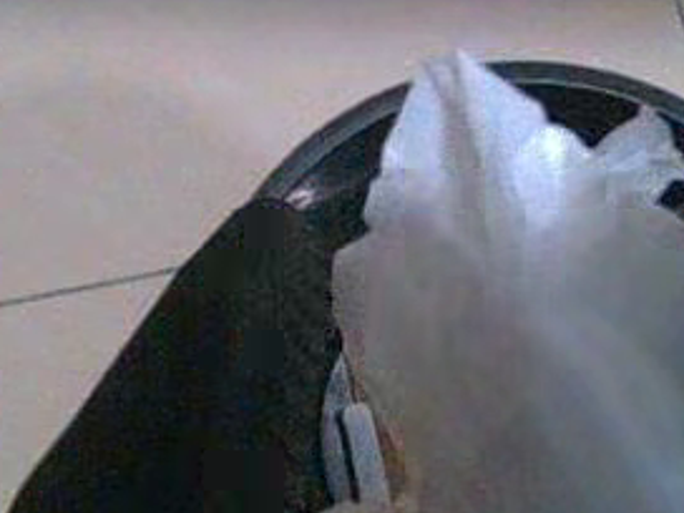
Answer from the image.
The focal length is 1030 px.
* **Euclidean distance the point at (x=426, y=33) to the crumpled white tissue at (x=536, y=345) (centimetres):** 59.3
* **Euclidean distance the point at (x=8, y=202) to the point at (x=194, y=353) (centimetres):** 60.2
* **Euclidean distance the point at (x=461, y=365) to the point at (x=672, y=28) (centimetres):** 62.1
